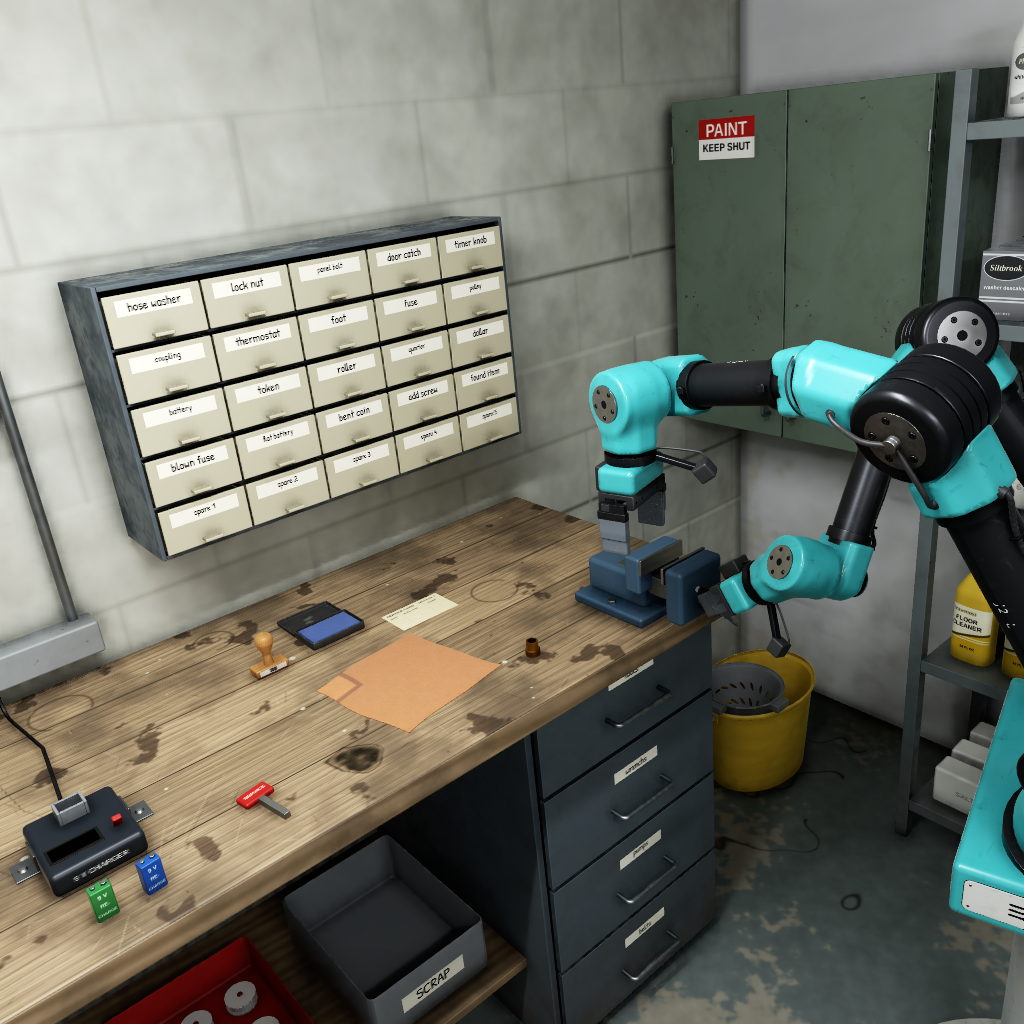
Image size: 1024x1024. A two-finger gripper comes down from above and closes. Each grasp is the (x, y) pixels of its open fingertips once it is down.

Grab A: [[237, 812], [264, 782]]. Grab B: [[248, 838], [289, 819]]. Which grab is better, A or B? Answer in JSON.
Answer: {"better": "A", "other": "slips"}

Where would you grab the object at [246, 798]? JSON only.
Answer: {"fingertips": [[239, 815], [279, 799]]}

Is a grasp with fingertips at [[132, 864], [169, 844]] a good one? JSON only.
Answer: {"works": false, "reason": "misses"}

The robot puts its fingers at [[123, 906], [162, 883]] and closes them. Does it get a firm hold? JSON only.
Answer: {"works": false, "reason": "slips"}

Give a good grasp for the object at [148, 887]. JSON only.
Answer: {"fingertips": [[132, 887], [170, 866]]}

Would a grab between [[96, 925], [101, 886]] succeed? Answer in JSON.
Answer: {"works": true}

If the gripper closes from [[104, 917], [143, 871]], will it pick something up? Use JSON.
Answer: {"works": false, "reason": "slips"}

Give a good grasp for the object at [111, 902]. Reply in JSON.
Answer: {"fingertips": [[83, 906], [125, 902]]}

